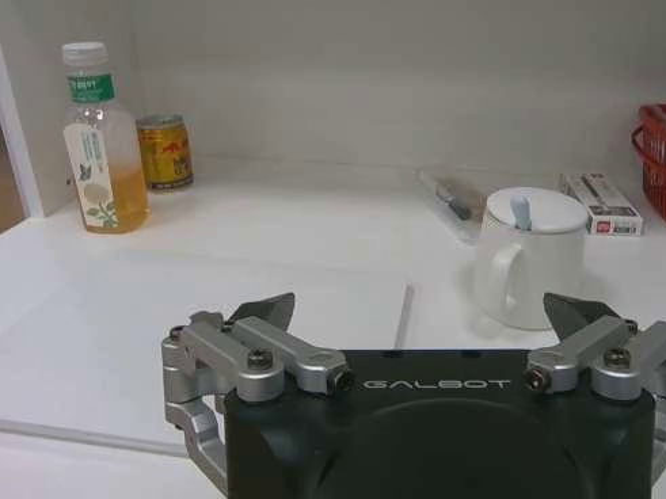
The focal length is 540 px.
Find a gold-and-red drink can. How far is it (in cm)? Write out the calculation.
Location: (163, 152)
Opposite edges: (160, 115), (171, 189)
Apparent span = sqrt((171 - 160)**2 + (189 - 115)**2) = 75 px
Physical span ~ 9.6 cm
Distance = focal length * physical span / apparent span = 540 * 9.6 / 75 = 69.1 cm
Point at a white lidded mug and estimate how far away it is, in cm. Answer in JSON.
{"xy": [529, 255], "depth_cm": 42.4}
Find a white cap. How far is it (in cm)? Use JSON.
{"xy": [86, 54], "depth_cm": 53.4}
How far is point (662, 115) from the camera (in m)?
0.673
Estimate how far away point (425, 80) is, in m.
0.751
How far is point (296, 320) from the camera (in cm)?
43.7
